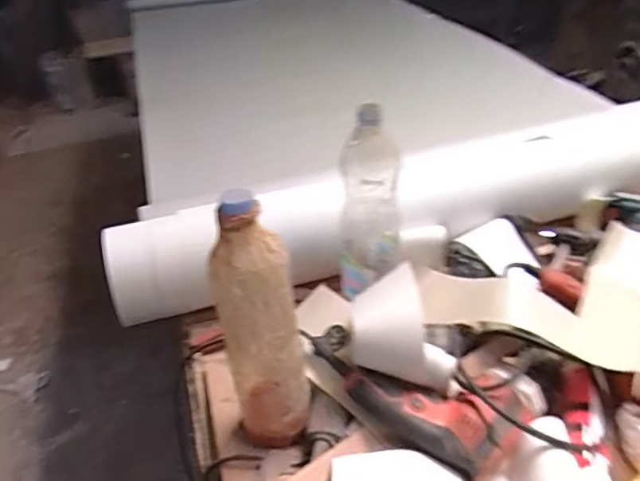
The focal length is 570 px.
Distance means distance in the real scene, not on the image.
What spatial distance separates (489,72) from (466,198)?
101.6cm

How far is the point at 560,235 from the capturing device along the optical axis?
92.9cm

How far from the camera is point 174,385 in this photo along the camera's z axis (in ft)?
6.502

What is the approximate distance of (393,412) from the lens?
650mm

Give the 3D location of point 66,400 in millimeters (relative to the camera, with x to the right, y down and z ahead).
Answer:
(-934, 591, 2085)

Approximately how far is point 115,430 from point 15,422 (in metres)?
0.445

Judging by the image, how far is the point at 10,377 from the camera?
223.0 centimetres

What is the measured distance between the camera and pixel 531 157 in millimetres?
1127

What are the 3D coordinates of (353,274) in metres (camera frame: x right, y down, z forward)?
(0.051, 0.051, 0.852)

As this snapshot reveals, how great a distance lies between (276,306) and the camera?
0.588 metres

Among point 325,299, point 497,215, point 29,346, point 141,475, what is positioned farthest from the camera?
point 29,346

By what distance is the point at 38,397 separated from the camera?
6.973 ft

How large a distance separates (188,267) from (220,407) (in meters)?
0.246

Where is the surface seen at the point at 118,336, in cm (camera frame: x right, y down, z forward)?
(-79.6, 37.8, 223.3)

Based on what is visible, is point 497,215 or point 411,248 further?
point 497,215

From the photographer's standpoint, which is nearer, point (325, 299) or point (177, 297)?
point (325, 299)

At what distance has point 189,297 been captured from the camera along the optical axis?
917mm

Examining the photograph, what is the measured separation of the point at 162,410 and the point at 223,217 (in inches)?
61.79

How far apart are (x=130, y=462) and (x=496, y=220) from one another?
143.1 centimetres

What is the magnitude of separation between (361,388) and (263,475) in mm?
153

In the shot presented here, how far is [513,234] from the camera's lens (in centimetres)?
94.1

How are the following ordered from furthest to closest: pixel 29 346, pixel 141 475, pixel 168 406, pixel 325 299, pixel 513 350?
pixel 29 346
pixel 168 406
pixel 141 475
pixel 325 299
pixel 513 350

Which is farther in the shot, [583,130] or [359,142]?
[583,130]
